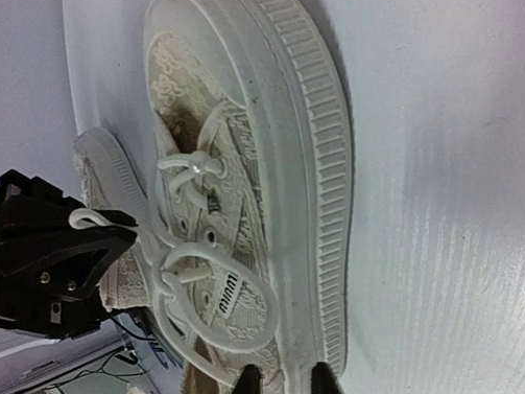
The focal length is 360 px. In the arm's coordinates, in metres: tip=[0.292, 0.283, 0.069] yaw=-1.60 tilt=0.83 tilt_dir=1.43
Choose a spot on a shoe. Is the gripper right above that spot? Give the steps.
Shoe: pixel (252, 185)
Where the gripper would land: (421, 272)
Gap right in the image ≈ -0.052 m
Gap up in the image ≈ 0.035 m
Image right, in the arm's axes = (cos(yaw), sin(yaw)) = (cos(-1.60), sin(-1.60)) = (-0.029, -1.000)
Image up, in the arm's axes = (-sin(yaw), cos(yaw)) = (1.000, -0.029)
Move = gap right × image right + gap up × image up = -0.052 × (-0.029, -1.000) + 0.035 × (1.000, -0.029) = (0.037, 0.051) m
Target = tip + move = (0.292, 0.283) + (0.037, 0.051) = (0.329, 0.334) m
Distance to move = √(0.037² + 0.051²) = 0.063 m
Lined up (within 0.02 m)? 0.063 ≥ 0.02, so no
